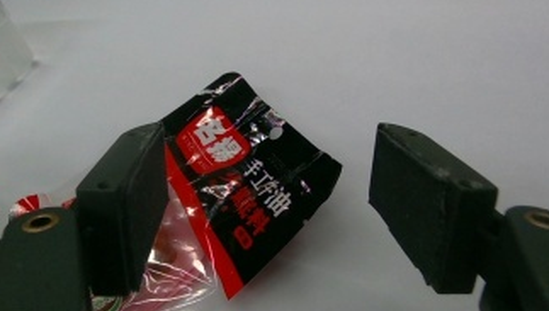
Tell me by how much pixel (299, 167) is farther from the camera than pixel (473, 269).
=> 8.4 cm.
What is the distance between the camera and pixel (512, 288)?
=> 6.6 cm.
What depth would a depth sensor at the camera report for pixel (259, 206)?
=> 15.7 cm.
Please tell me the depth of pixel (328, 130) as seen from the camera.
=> 20.2 cm.
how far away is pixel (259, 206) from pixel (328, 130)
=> 6.7 cm.
